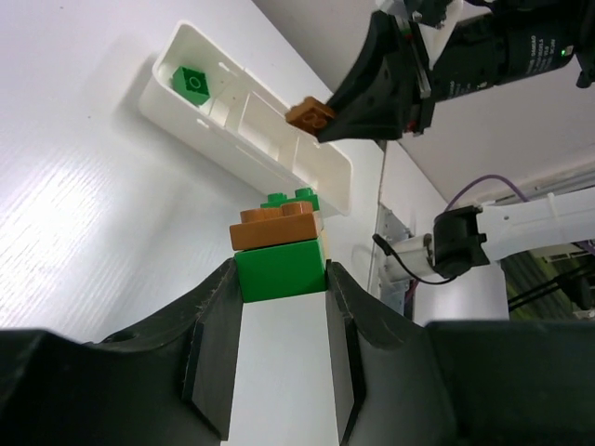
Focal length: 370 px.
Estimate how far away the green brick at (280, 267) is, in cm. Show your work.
Actual size ≈ 1.9 cm
Endpoints: (277, 246), (286, 296)
Apparent size = sqrt((286 - 277)^2 + (296 - 246)^2) = 51 px
Depth = focal length * actual size / apparent size = 370 * 1.9 / 51 = 13.8 cm
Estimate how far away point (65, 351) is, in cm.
4.0
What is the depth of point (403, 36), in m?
0.26
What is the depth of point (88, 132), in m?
0.33
